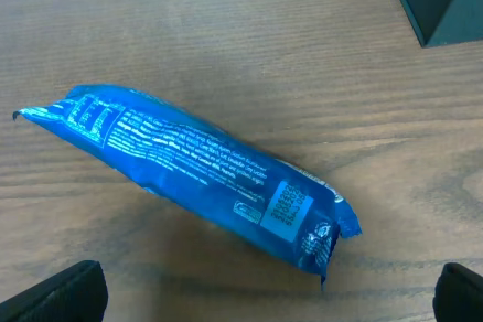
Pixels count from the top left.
Q1. How wide should I open the fingers to get around the blue packet?
A1. To grasp the blue packet, the gripper must open about 4.2 centimeters.

Q2. Camera distance of the blue packet?
A2. The estimated depth of the blue packet from the camera is 17.6 centimeters.

